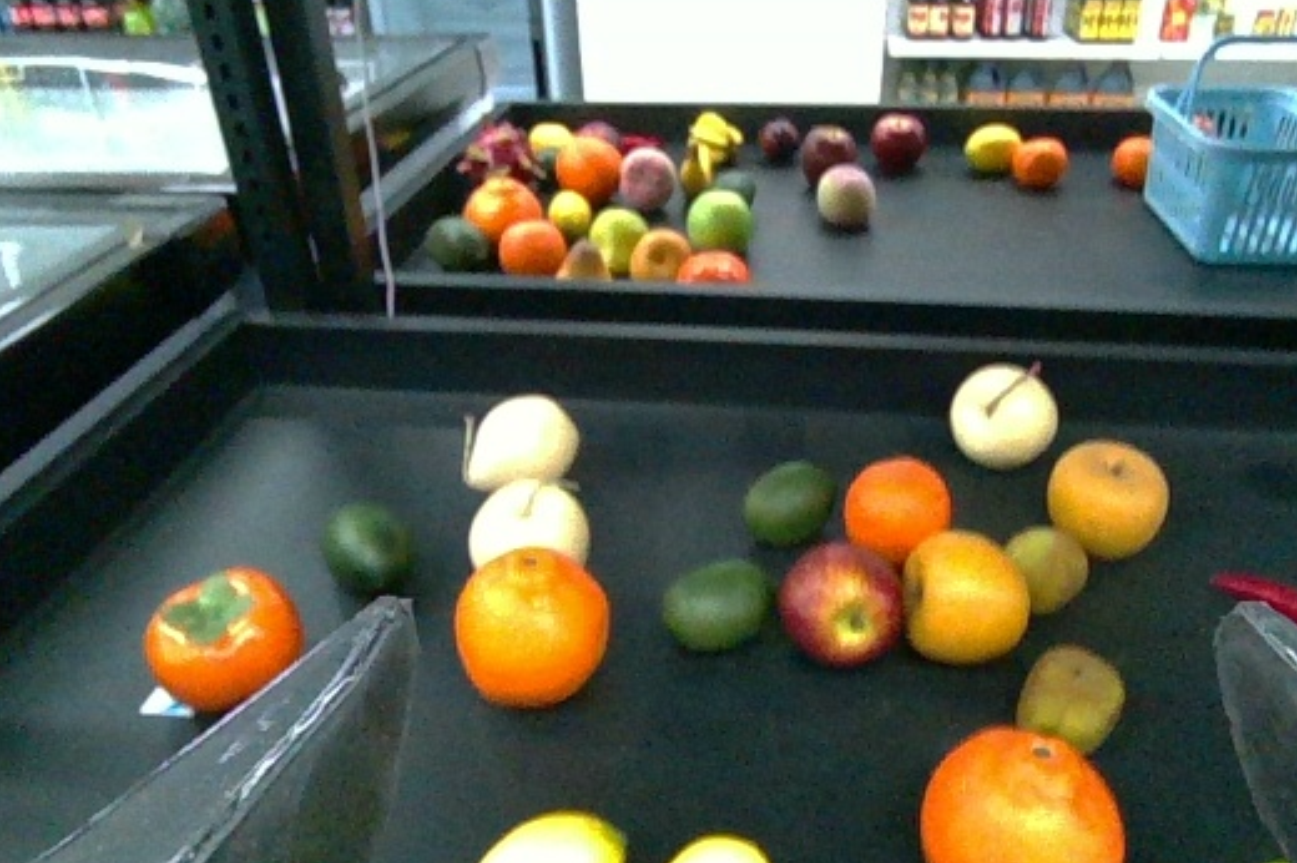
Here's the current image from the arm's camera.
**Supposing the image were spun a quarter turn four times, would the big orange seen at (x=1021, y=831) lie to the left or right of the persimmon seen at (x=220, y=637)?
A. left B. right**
B

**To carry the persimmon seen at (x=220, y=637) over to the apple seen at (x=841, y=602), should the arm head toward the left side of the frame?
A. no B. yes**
A

